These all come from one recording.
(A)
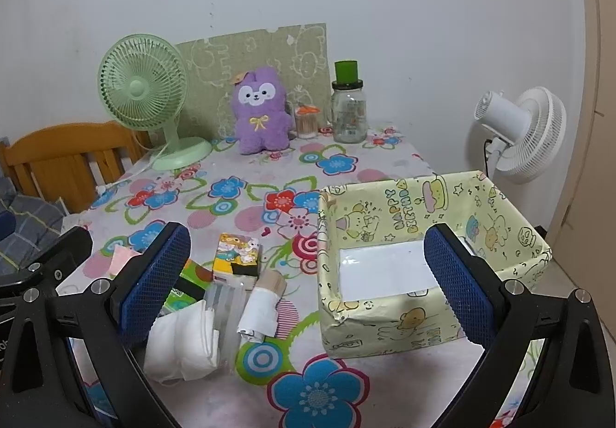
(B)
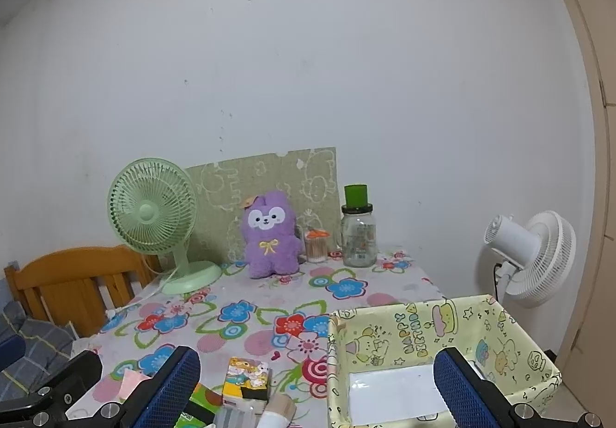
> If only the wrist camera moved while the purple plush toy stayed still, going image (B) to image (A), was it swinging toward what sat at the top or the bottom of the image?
the bottom
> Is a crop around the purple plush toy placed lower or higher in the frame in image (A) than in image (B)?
higher
